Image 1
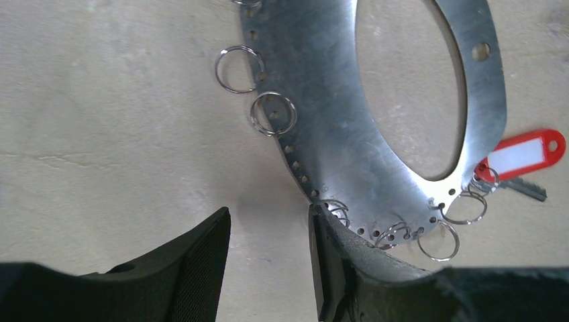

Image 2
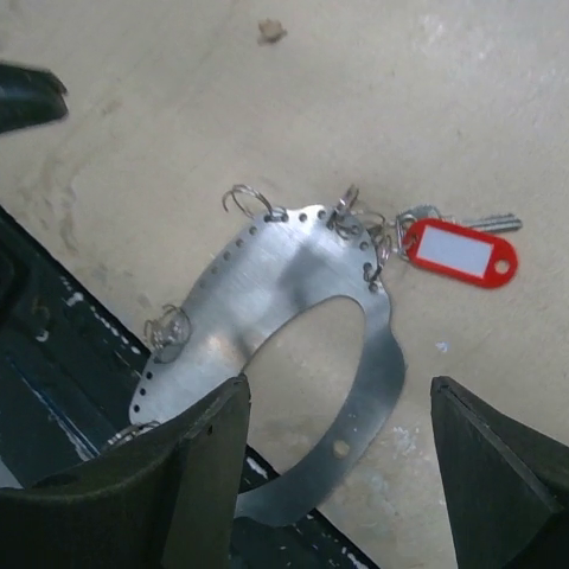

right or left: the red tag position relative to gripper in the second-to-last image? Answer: right
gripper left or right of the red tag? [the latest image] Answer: left
